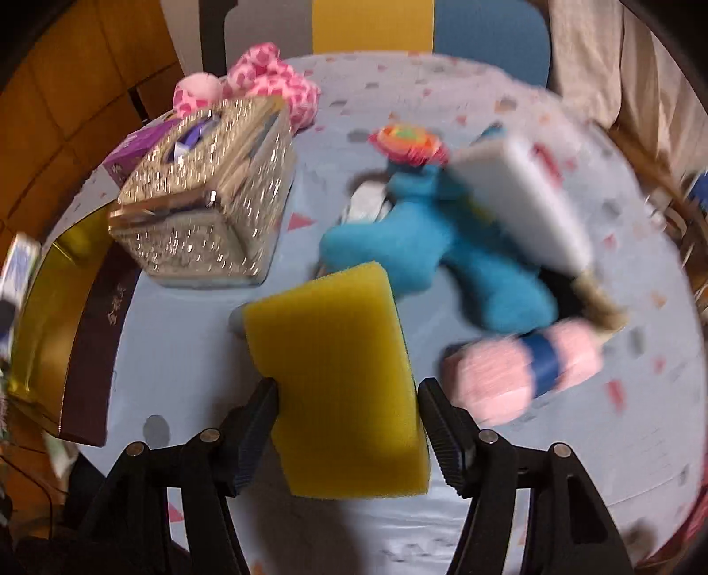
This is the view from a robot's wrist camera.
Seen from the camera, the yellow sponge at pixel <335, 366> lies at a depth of 99 mm.
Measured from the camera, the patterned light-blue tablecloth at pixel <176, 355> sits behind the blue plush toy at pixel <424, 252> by 49 mm.
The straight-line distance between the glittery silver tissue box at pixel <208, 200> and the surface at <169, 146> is 102 mm.
